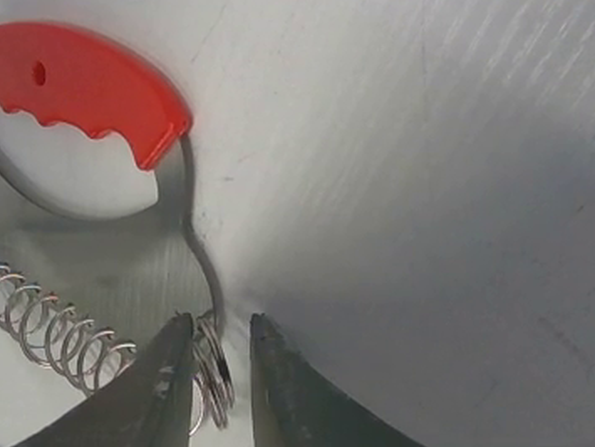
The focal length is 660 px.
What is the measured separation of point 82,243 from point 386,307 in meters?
0.103

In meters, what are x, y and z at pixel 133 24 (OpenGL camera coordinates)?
(-0.042, 0.051, -0.164)

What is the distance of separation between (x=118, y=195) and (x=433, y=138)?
0.094 m

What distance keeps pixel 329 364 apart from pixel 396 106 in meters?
0.056

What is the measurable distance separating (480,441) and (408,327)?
0.024 meters

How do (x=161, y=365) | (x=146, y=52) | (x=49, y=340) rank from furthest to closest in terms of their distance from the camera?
(x=49, y=340), (x=146, y=52), (x=161, y=365)

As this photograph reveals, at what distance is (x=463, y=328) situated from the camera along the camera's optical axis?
0.120m

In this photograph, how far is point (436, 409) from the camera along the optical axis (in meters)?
0.126

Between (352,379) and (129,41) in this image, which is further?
(129,41)

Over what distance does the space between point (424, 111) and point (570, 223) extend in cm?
3.1

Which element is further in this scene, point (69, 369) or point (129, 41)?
point (69, 369)

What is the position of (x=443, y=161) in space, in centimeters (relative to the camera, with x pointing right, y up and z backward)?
(2.5, 1.1, -11.8)

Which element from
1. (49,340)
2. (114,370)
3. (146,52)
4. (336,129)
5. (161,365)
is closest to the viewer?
(161,365)

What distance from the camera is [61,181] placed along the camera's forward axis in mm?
195

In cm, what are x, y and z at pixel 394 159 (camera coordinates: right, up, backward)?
(1.8, 1.2, -12.4)

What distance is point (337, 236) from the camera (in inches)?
5.30

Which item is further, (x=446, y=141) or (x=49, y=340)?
(x=49, y=340)

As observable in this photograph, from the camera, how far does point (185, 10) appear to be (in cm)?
15.2

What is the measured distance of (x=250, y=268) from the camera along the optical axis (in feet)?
0.496

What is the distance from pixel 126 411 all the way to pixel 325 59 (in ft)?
0.255

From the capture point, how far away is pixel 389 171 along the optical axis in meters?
0.125

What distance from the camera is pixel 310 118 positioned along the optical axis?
5.30 inches

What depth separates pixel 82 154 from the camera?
185mm
